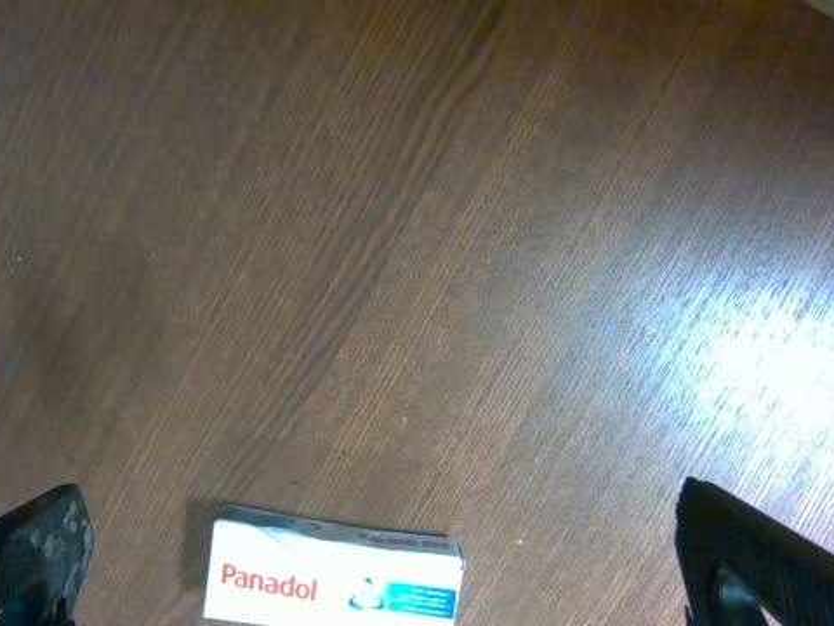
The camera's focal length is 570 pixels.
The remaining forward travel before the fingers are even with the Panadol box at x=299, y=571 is 120 mm.
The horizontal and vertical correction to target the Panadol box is 30 mm to the left and 152 mm down.
